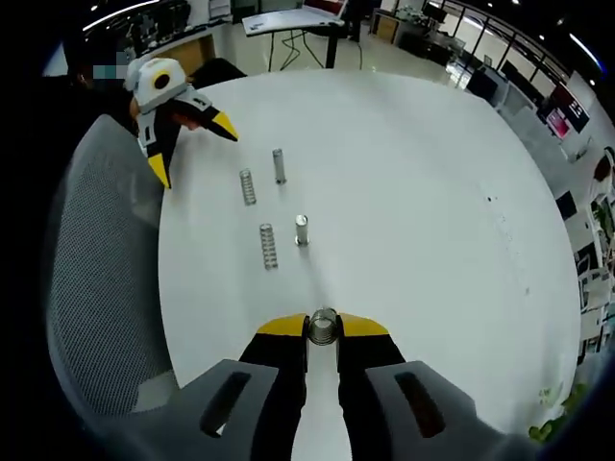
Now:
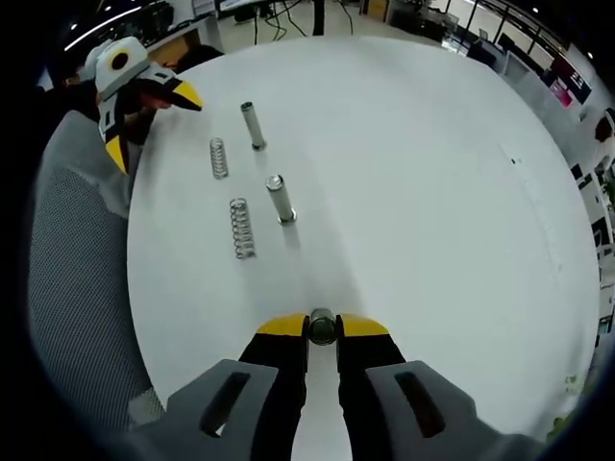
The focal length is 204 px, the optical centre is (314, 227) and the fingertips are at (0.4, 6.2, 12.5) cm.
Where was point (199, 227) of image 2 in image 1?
[232, 242]
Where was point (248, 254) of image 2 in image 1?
[273, 265]
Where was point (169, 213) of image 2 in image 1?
[203, 228]
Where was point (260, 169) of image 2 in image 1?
[282, 200]
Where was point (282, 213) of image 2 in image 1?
[299, 237]
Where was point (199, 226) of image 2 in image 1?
[232, 241]
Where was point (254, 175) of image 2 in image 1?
[277, 205]
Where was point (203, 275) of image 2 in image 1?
[235, 281]
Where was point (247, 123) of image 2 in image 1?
[275, 163]
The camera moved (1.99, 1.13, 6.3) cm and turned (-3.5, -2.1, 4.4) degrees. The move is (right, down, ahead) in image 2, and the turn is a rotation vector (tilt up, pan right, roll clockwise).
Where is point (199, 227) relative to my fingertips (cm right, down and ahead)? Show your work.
Match in image 1: (232, 242)
Lens distortion: too large to triangulate
Depth ≈ 17.4 cm
Right of the camera ≈ -11.0 cm
Down from the camera ≈ -0.1 cm
From the fingertips = (right, down, depth) - fingertips = (-11.0, -0.1, 17.4) - (0.4, 6.2, 12.5) = (-11.4, -6.3, 4.9) cm
If I closed now, would that point be between the fingertips? no
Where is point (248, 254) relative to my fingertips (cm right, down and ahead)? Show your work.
Match in image 1: (273, 265)
Lens distortion: small
Without the rotation = (273, 265) rotated by (3.5, 2.1, -4.4) degrees = (284, 255)
Disparity in x = 284 - 248 = 36 px
Pixels from centre = 284 - 314 = -30 px
Depth = (focal length × move right - pixels from centre × move ahead) / disparity = (204 × 1.99 - (-30) × 6.3) / 36 = (405.96 - (-189)) / 36 = 594.96 / 36 = 16.5 cm
Right of the camera ≈ -5.5 cm
Down from the camera ≈ 2.2 cm
From the fingertips = (right, down, depth) - fingertips = (-5.5, 2.2, 16.5) - (0.4, 6.2, 12.5) = (-5.9, -4.0, 4.0) cm
If I closed now, would that point be between the fingertips? no
